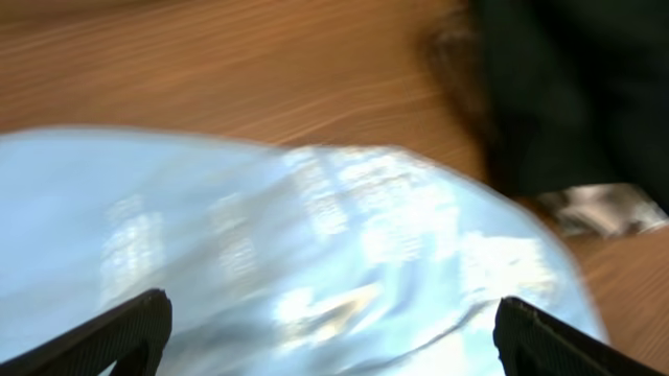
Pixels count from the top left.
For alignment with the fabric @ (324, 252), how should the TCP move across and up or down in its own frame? The alignment correction needed for the fabric @ (324, 252) in the gripper's frame is 0.8 centimeters to the left and 8.5 centimeters down.
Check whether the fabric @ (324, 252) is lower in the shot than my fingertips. No.
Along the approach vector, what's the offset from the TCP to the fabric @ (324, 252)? Along the tool axis, the fabric @ (324, 252) sits beyond the tool tip by 14.1 centimeters.
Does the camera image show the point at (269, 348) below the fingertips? Yes.
